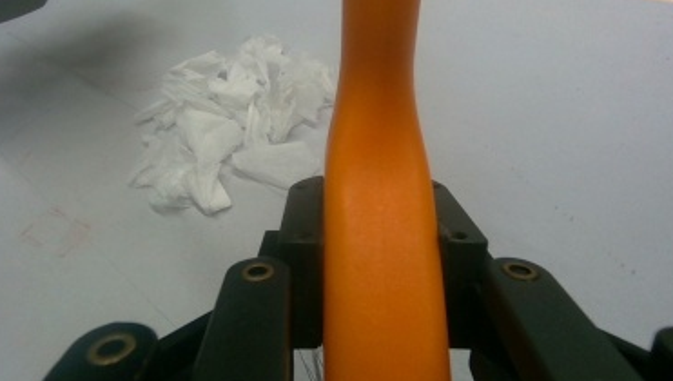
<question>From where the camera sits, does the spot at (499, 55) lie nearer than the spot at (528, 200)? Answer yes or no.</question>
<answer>No.</answer>
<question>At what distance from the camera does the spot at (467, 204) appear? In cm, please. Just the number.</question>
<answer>22.1</answer>
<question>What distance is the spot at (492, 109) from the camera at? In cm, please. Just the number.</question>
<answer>26.1</answer>
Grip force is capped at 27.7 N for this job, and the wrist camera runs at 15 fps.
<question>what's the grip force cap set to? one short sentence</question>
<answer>The grip force is capped at 27.7 N.</answer>
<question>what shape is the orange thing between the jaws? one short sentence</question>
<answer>It's long and rounded, and gets narrower toward the top of the photo.</answer>
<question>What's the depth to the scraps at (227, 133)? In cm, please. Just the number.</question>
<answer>28.1</answer>
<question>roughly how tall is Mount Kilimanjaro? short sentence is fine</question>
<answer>Mount Kilimanjaro is about 5,895 m tall.</answer>
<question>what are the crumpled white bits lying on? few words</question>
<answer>A pale, flat surface</answer>
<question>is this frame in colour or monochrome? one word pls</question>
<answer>Colour</answer>
